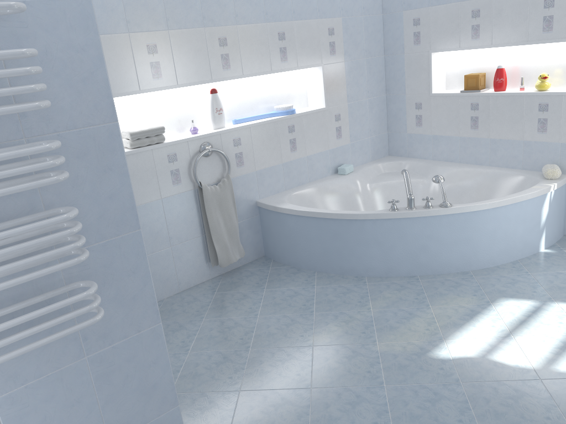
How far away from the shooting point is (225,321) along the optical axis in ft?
9.49

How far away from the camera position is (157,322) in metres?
1.61

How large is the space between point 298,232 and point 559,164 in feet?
6.14

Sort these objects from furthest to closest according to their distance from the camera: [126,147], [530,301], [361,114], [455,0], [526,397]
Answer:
[361,114], [455,0], [126,147], [530,301], [526,397]

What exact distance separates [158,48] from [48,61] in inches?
69.8

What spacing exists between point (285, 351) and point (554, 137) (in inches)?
93.7

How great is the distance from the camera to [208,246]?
336 cm

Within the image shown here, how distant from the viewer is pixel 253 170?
11.7ft

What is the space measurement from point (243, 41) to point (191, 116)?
0.62 metres

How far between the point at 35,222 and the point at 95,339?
0.41 m

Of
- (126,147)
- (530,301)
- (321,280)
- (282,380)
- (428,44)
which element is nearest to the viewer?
(282,380)

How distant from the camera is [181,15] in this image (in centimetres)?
299

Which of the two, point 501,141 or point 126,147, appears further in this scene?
point 501,141

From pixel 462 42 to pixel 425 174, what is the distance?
1043 millimetres

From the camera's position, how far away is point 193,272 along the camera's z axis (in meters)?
3.37

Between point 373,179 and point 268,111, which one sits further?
point 373,179

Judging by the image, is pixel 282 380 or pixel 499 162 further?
pixel 499 162

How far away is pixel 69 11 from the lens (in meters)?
1.28

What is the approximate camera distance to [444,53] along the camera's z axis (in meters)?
4.01

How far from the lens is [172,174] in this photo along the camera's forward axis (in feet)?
10.3

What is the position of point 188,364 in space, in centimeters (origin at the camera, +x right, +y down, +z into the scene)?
(-49, 79, 253)

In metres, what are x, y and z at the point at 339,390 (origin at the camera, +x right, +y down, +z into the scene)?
(0.25, 0.80, 2.21)

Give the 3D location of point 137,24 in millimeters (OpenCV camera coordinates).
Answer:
(-841, -1087, 2830)
